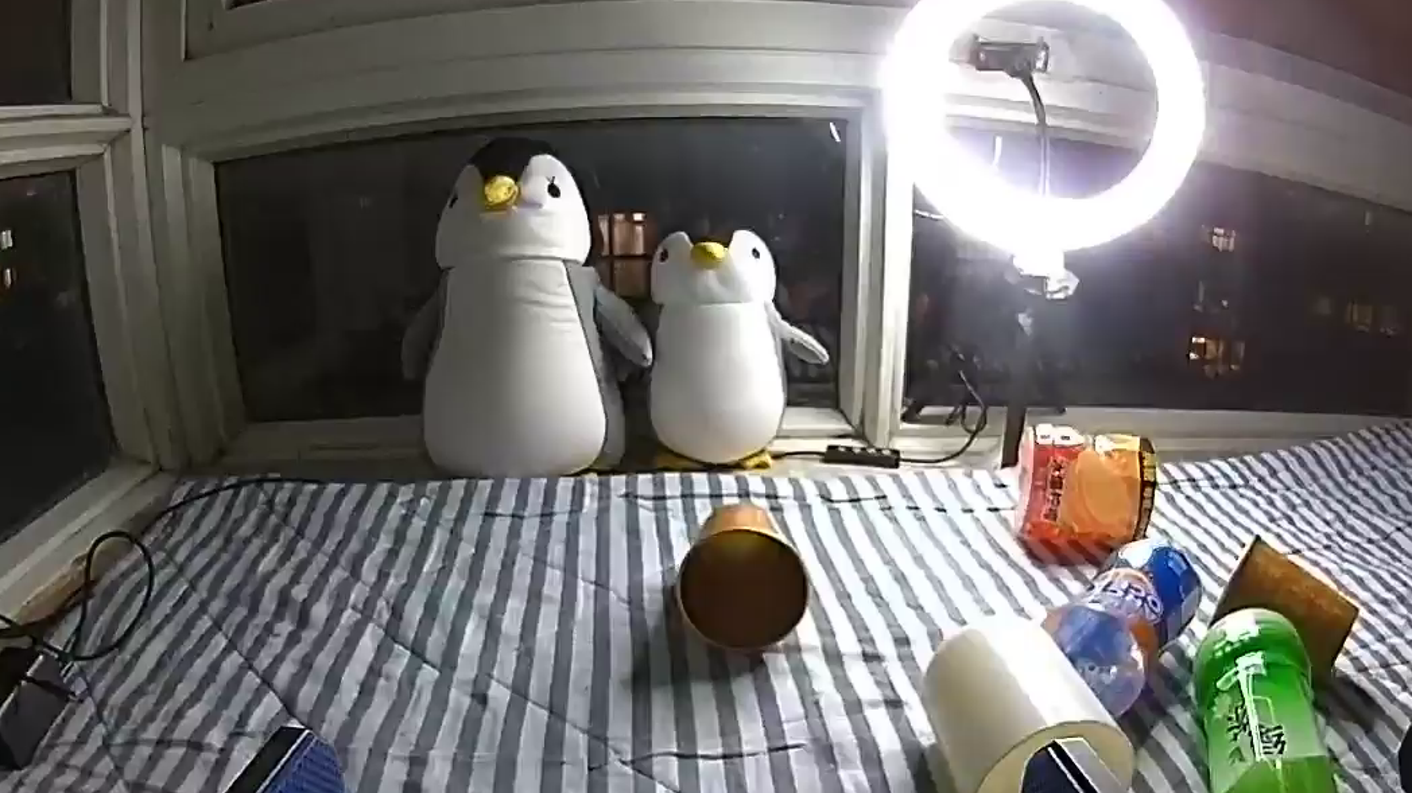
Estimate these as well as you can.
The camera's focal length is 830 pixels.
[request] Sorting objects by depth in ascending order, with depth measured from the camera, which comes last, the brown paper cup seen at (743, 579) or the green bottle seen at (1273, 780)? Answer in JSON.
[reply] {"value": "the brown paper cup"}
[request] If objects are stored in an array ordered by image column, with index 0 at the left, which gets the last index: the brown paper cup or the green bottle seen at (1273, 780)? Answer in JSON.
[reply] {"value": "the green bottle"}
[request] Trimming the image upward from its lower edge, which of the brown paper cup or the green bottle seen at (1273, 780) is the first to be trimmed off? Answer in JSON.
[reply] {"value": "the green bottle"}
[request] Should a person facing the camera turn right to look at the green bottle seen at (1273, 780)? Answer in JSON.
[reply] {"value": "no"}
[request] Compared with the brown paper cup, does the green bottle seen at (1273, 780) need the focus ring turned more toward infinity? Answer in JSON.
[reply] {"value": "no"}
